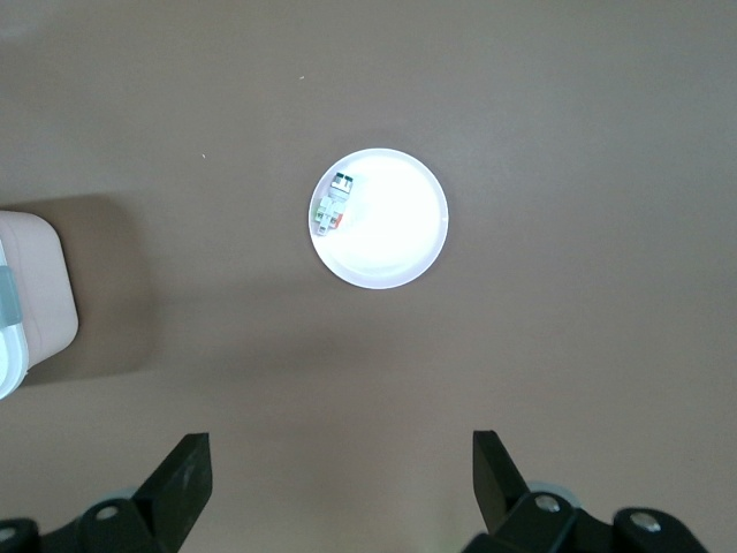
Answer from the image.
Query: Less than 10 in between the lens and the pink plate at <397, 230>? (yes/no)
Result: No
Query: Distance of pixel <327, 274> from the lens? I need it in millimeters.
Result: 617 mm
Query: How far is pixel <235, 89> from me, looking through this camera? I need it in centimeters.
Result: 58.4 cm
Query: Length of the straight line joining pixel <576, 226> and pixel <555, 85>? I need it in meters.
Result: 0.186 m
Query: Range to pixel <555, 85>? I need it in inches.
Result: 22.7 in
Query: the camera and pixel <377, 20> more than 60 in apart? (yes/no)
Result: No
